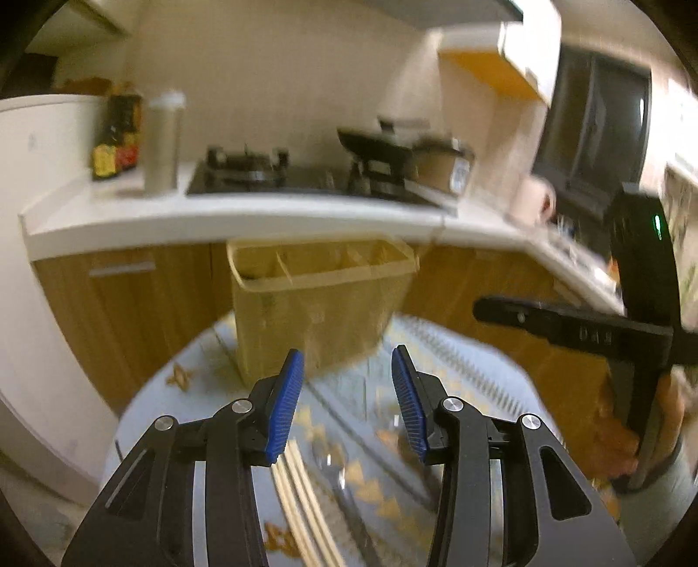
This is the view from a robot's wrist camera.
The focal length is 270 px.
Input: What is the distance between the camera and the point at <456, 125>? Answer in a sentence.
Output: It's about 111.6 centimeters away.
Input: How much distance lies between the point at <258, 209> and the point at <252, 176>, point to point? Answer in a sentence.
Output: That's roughly 22.5 centimeters.
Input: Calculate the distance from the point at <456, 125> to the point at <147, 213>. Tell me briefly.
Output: 138.3 centimeters
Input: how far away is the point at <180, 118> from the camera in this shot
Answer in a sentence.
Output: The point at <180, 118> sits about 34.1 centimeters away.
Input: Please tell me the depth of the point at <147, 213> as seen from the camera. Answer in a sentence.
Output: I'd say 32.9 centimeters.
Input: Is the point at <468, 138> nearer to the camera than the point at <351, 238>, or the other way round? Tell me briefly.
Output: The point at <351, 238>, it seems.
